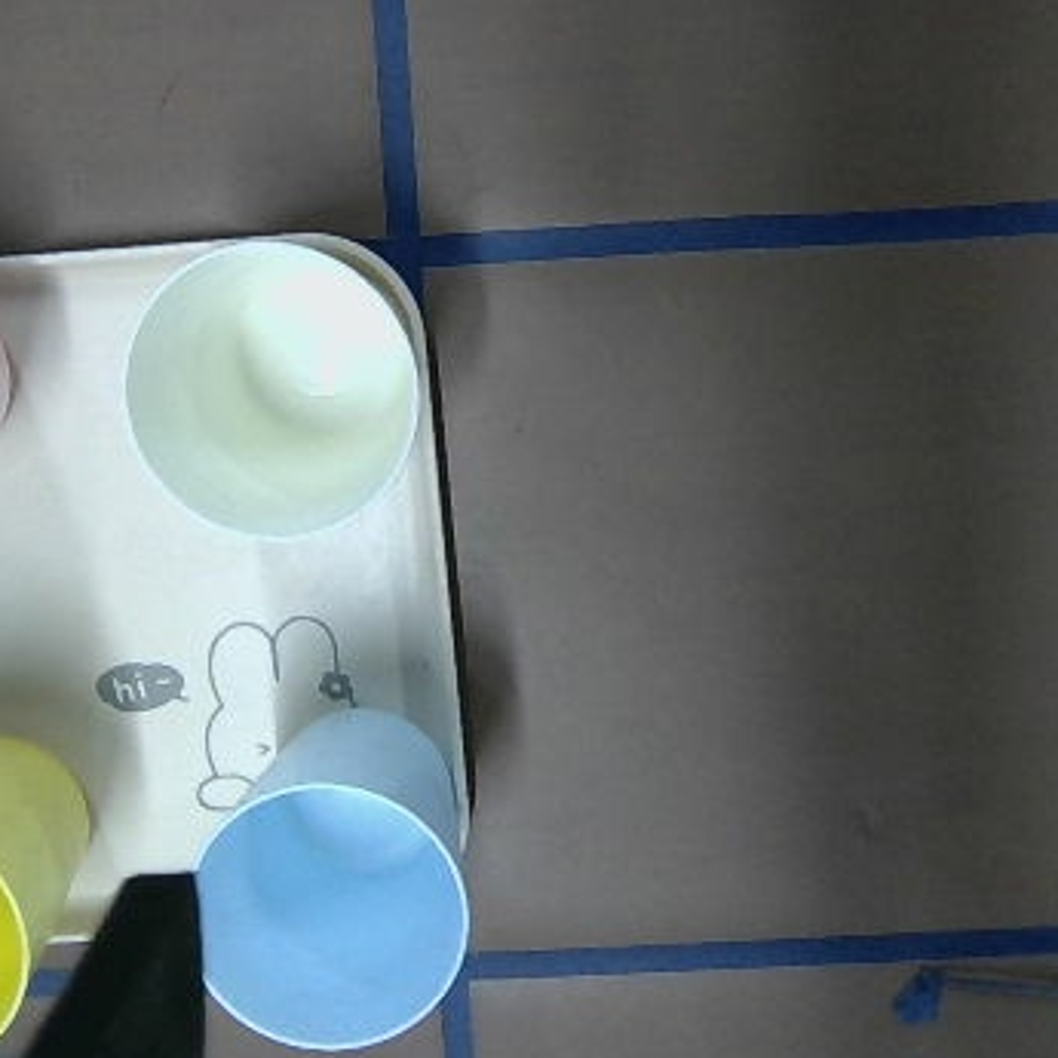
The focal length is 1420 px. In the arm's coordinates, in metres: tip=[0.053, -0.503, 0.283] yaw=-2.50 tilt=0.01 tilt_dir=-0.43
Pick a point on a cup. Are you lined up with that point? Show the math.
Cup: at (329, 881)
Where the gripper would land: (590, 475)
Offset right in the picture ≈ -0.085 m
Offset up in the picture ≈ -0.126 m
Picture right, in the arm's axes = (cos(yaw), sin(yaw)) = (cos(-2.50), sin(-2.50)) = (-0.801, -0.598)
Picture up, in the arm's axes = (-sin(yaw), cos(yaw)) = (0.598, -0.801)
Move = offset right × picture right + offset up × picture up = -0.085 × (-0.801, -0.598) + (-0.126) × (0.598, -0.801) = (-0.007, 0.152) m
New position = tip + move = (0.053, -0.503) + (-0.007, 0.152) = (0.046, -0.351) m
Distance to move = √((-0.007)² + 0.152²) = 0.152 m
Lined up (within 0.02 m)? 0.152 ≥ 0.02, so no
